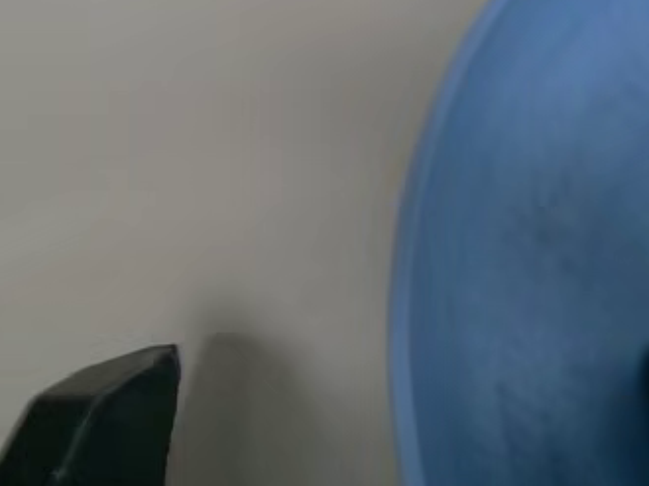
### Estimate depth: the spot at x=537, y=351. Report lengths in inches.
approx. 3.9 in

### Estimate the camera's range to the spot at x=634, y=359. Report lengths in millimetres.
approx. 101 mm

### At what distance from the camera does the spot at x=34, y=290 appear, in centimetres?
approx. 11.6 cm

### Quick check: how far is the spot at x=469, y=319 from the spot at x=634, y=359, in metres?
approx. 0.023 m

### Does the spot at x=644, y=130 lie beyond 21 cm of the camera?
no

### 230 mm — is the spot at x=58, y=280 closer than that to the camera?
yes

